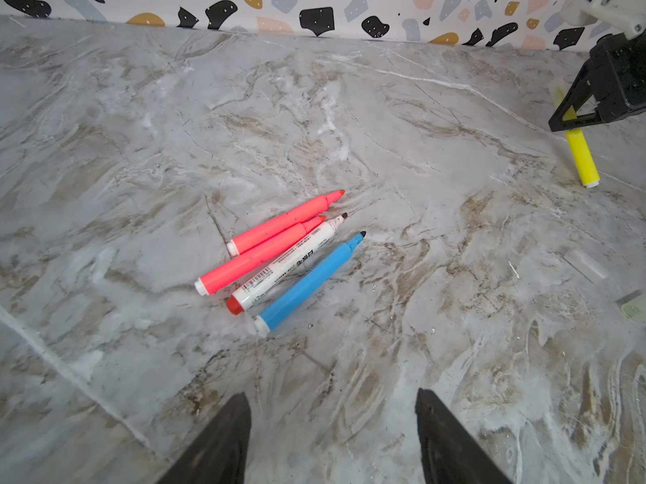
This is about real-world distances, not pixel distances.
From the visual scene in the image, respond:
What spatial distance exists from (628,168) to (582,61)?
0.27 m

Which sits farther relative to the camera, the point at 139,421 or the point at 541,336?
the point at 541,336

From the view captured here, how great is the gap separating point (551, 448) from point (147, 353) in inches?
11.76

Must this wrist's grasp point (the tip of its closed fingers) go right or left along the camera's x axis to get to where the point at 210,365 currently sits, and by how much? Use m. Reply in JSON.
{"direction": "left", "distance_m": 0.085}

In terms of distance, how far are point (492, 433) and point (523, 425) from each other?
27 millimetres

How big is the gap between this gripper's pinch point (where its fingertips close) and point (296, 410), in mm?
111

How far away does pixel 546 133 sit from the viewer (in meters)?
0.37

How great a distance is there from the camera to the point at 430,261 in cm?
25.3

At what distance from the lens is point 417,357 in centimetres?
20.9

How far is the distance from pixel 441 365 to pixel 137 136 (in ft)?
1.17

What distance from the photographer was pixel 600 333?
0.759ft

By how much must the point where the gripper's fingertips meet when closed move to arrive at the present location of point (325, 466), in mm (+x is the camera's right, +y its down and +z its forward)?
(-3, 83, 78)

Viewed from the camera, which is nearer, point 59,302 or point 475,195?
point 59,302

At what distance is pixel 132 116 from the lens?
0.31m

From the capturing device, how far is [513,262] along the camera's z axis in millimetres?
261

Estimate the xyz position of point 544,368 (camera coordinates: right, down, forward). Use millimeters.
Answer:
(183, 98, 212)

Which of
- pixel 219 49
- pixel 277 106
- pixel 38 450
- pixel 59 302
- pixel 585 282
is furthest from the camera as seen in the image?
pixel 219 49

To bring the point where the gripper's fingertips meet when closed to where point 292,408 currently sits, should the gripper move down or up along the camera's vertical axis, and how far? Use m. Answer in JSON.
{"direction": "down", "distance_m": 0.055}

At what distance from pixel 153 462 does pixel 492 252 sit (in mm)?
313

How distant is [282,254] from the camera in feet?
0.79

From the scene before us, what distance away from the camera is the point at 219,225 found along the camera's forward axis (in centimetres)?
25.3

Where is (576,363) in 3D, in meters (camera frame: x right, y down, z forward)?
(0.215, 0.096, 0.217)

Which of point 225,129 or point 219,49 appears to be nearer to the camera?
point 225,129

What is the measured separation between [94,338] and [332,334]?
0.17m

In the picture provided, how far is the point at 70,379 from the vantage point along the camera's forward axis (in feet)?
0.61

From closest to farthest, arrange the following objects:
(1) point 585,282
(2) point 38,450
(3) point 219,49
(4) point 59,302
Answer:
(2) point 38,450 < (4) point 59,302 < (1) point 585,282 < (3) point 219,49

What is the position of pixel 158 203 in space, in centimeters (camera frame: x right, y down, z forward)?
(-15.0, -3.3, 25.9)
